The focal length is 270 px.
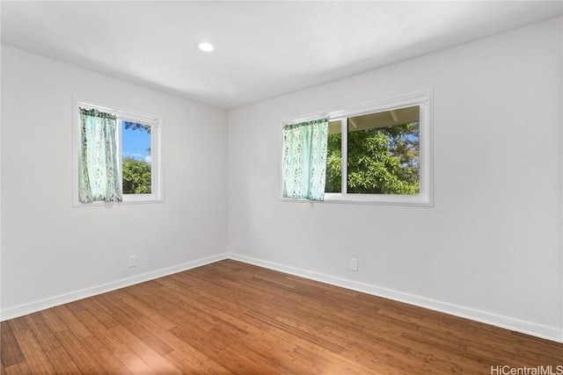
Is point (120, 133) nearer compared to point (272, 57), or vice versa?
point (272, 57)

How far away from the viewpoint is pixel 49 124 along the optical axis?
2.67 meters

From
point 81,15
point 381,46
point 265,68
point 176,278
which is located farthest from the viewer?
point 176,278

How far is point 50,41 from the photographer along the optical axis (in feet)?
7.83

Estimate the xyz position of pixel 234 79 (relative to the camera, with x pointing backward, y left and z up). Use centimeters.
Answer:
(-324, 56, 128)

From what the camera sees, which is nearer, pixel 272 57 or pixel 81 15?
pixel 81 15

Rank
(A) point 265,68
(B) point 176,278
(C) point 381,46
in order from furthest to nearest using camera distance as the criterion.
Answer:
(B) point 176,278, (A) point 265,68, (C) point 381,46

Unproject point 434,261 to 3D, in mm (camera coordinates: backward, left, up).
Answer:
(-2611, -1461, -707)

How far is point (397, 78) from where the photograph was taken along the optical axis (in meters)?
2.83

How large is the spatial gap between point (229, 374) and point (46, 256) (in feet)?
7.28

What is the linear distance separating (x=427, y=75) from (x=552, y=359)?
7.98ft

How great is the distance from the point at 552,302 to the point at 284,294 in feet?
7.40

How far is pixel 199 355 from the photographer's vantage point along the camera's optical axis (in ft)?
6.32

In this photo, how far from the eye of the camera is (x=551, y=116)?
2.09 meters

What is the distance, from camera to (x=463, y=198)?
2457 millimetres

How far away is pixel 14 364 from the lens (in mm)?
1814

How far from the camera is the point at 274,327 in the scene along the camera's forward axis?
7.55ft

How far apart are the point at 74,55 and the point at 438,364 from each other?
13.1 ft

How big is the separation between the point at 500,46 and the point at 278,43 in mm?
1878

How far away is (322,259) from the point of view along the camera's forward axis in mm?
3396

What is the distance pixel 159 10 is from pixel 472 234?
3.13 meters

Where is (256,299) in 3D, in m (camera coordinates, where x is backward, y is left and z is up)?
(-2.88, 0.26, -1.18)
